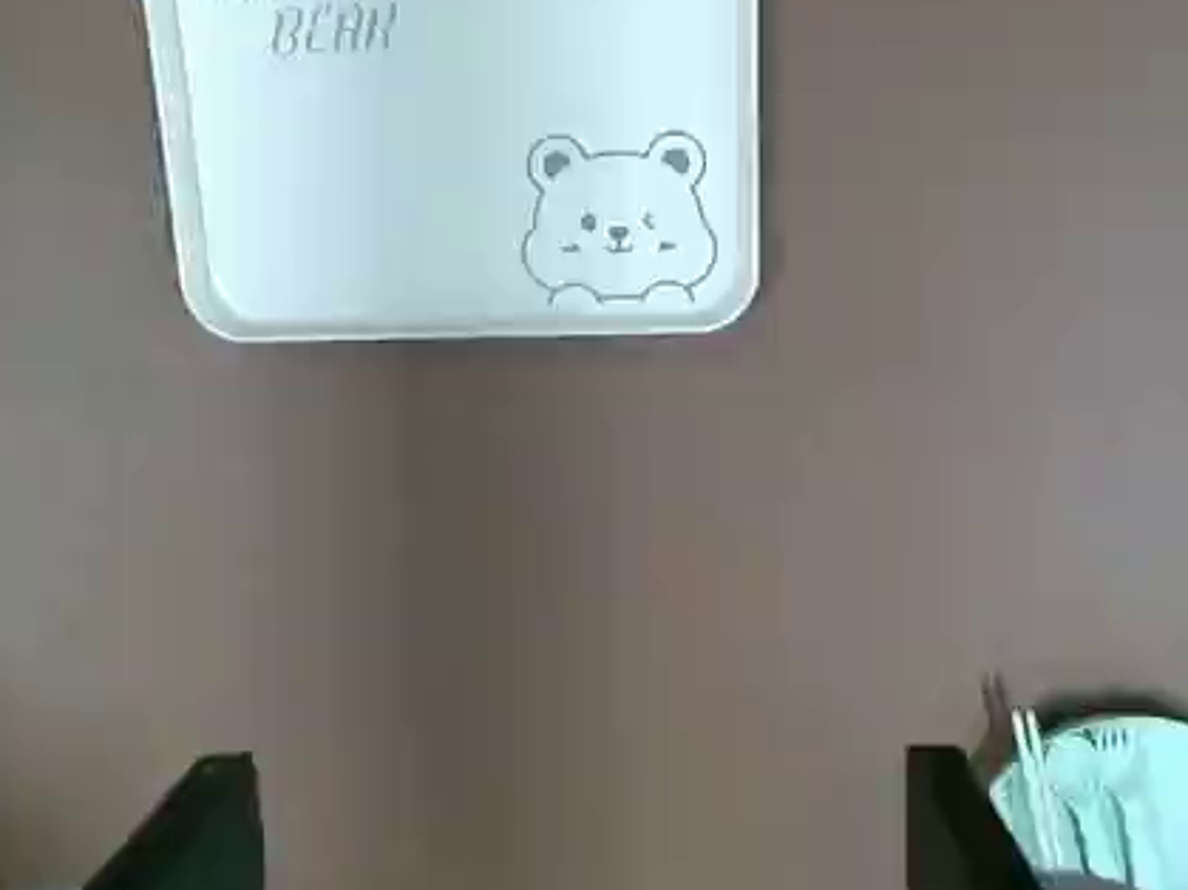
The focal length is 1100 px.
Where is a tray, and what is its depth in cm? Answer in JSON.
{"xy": [452, 111], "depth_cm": 56.5}
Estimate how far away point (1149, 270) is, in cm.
57.6
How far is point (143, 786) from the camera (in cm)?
67.0
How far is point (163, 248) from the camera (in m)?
0.587
